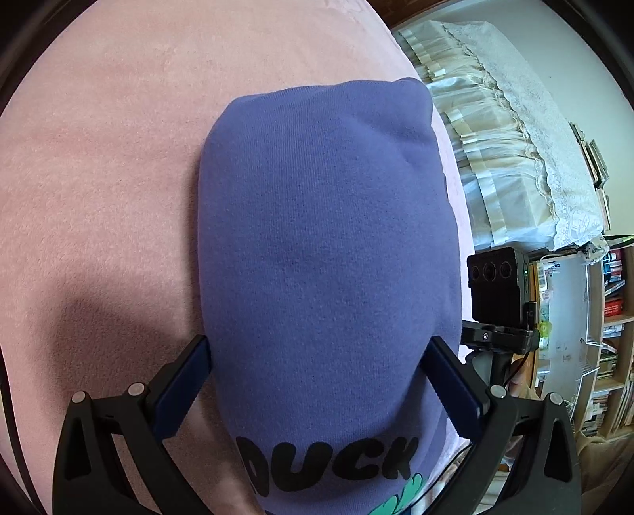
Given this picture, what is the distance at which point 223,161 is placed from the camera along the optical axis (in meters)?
0.101

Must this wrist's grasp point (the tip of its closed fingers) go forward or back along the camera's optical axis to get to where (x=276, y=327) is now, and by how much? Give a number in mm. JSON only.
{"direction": "back", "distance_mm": 42}

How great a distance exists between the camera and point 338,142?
94 mm

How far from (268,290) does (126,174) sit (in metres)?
0.101

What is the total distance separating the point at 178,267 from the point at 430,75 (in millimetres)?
1388

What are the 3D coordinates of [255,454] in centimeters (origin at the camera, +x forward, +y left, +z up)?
(8.4, 2.8, -8.4)

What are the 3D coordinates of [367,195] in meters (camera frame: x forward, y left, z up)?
(0.094, -0.020, 0.029)

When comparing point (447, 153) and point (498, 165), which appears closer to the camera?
point (447, 153)

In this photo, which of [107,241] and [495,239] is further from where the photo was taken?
[495,239]

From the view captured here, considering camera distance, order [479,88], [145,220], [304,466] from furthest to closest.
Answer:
[479,88], [145,220], [304,466]

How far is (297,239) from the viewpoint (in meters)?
0.091

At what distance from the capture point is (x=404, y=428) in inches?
3.41

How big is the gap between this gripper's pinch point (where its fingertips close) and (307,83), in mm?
233

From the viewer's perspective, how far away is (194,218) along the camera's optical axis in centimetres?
12.1

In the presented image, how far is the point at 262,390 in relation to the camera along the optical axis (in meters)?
0.086

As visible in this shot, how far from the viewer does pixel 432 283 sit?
10.2 centimetres

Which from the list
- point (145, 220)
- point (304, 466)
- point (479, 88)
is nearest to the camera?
point (304, 466)

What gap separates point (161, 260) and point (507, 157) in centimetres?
115.0

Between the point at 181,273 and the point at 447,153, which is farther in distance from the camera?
the point at 447,153

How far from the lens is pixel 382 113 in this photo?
0.339 ft

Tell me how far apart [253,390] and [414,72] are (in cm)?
80.3

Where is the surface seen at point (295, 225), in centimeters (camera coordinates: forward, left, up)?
(9.1, 0.8, 1.6)

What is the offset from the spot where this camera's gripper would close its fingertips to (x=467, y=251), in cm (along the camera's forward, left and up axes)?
(27.9, -29.3, 6.6)

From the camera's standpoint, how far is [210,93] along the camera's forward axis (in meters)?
0.129

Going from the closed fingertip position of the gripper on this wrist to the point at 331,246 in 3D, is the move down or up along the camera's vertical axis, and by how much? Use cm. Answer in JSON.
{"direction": "up", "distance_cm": 4.3}

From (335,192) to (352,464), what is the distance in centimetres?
11.6

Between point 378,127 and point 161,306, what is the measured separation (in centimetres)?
14.1
